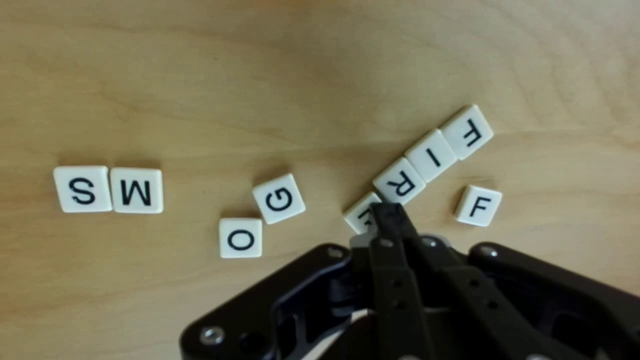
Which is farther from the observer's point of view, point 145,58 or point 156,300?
point 156,300

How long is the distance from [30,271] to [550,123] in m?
0.242

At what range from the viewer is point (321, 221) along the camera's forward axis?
0.172 meters

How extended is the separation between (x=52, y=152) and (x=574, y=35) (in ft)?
0.721

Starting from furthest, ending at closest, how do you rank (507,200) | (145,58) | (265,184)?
(507,200) → (265,184) → (145,58)

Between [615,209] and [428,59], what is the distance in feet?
0.460

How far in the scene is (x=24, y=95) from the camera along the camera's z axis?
0.133 m

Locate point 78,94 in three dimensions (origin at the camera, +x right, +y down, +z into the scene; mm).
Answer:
(-90, -32, 135)

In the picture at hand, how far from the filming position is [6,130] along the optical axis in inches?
5.35

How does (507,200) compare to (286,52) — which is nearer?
(286,52)

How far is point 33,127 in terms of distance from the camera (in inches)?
5.39

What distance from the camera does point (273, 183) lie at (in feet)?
0.512

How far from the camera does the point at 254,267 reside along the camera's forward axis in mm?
175

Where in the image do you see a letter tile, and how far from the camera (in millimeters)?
(359,213), 172 millimeters

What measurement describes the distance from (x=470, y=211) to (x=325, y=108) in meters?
0.088

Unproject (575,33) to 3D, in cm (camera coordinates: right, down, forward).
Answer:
(10.9, -6.5, 15.9)

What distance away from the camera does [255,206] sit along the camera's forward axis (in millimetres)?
163

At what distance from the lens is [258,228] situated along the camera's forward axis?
0.163 metres
